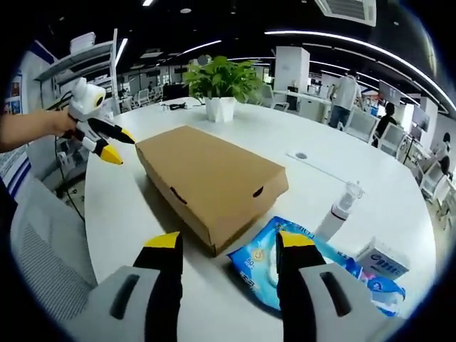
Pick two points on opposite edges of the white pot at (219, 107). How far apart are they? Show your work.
Real size ≈ 13.9 cm
Opposite edges: (206, 110), (234, 109)
Size in pixels = √((234 - 206)² + (110 - 109)²) = 28 px
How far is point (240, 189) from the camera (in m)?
0.187
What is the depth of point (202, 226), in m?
0.151
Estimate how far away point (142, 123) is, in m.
0.794
